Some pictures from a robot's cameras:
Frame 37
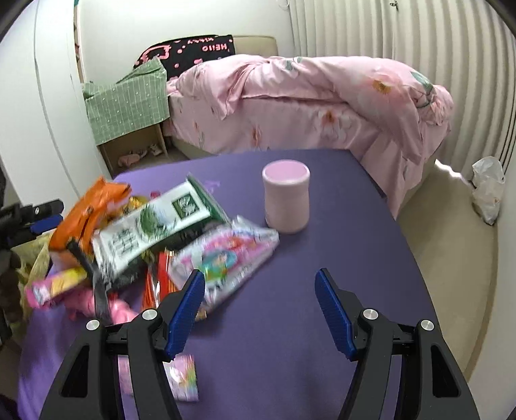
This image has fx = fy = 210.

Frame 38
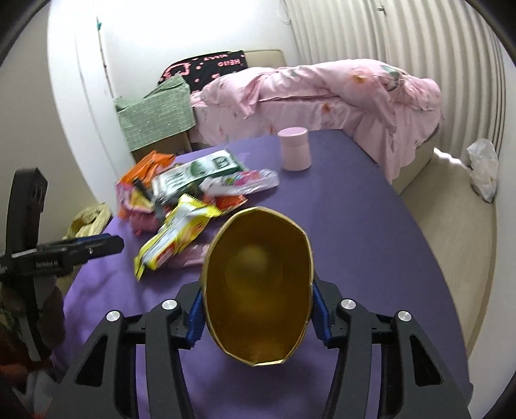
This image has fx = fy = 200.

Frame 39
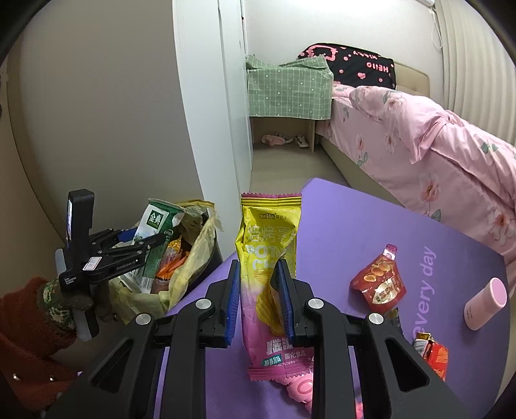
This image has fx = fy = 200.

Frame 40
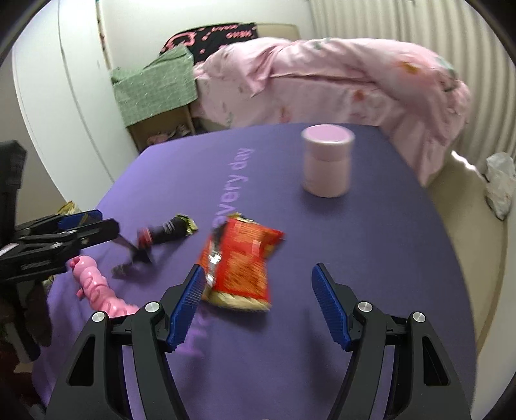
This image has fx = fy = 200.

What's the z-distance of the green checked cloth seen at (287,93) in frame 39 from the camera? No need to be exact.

Approximately 140 cm.

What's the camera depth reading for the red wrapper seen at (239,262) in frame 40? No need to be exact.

It's roughly 14 cm from the lens.

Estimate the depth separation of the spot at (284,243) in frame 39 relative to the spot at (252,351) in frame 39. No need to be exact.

Estimated 3 cm.

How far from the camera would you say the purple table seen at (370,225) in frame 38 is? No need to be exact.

It's 21 cm away.

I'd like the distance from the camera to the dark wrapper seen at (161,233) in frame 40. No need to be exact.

Depth: 18 cm.

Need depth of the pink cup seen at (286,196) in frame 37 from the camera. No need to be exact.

Maybe 21 cm.

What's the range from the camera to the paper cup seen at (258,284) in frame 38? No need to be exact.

The camera is 13 cm from the paper cup seen at (258,284) in frame 38.

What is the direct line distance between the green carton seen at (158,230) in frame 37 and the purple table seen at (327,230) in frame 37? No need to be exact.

Approximately 19 cm.

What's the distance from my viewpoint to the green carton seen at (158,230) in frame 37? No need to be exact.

22 cm or so.

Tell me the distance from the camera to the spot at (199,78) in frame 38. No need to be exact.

It's about 168 cm away.

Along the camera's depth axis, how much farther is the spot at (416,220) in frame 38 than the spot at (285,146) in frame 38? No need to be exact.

About 47 cm further away.

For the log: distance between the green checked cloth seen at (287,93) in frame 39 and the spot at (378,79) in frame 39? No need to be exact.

About 102 cm, straight-line.

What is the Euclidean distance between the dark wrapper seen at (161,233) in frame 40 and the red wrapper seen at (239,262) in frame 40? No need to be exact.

Straight line: 10 cm.

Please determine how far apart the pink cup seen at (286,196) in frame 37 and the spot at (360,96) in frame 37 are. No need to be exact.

Estimated: 29 cm.

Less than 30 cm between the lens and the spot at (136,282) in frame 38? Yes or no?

Yes.

